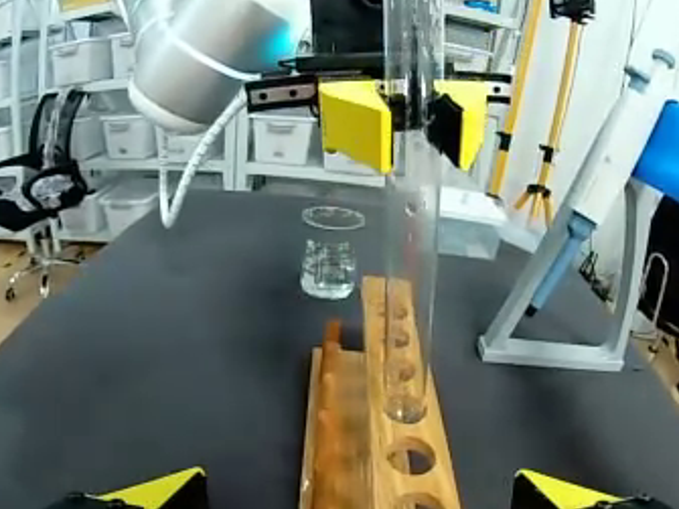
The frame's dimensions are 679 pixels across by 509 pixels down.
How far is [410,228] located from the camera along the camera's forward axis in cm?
14.9

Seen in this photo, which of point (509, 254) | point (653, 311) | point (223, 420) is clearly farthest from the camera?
point (653, 311)

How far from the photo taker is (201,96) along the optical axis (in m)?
0.35

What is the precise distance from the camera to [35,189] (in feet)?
4.92

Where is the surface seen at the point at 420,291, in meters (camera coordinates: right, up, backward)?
(0.030, -0.013, -0.159)

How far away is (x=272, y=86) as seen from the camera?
203mm

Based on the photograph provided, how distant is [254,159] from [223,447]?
1832 millimetres

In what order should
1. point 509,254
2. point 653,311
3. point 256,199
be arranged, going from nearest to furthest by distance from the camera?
1. point 509,254
2. point 256,199
3. point 653,311

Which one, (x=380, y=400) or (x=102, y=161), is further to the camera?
(x=102, y=161)

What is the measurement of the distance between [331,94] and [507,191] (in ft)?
7.88

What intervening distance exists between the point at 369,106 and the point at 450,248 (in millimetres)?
490

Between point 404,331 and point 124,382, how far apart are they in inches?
9.88

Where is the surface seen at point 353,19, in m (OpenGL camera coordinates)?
(0.006, 0.129, -0.208)

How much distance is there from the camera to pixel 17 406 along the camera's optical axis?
256mm

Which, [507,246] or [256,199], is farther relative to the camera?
[256,199]

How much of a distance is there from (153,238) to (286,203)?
0.806 feet

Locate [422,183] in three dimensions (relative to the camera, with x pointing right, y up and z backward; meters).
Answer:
(0.028, 0.024, -0.142)

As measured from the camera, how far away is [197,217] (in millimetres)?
644

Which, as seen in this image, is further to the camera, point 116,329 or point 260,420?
point 116,329

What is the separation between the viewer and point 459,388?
33.3 cm

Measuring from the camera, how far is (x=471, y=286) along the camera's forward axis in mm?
509

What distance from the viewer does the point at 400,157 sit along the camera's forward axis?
0.460 ft

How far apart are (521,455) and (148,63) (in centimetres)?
45.9
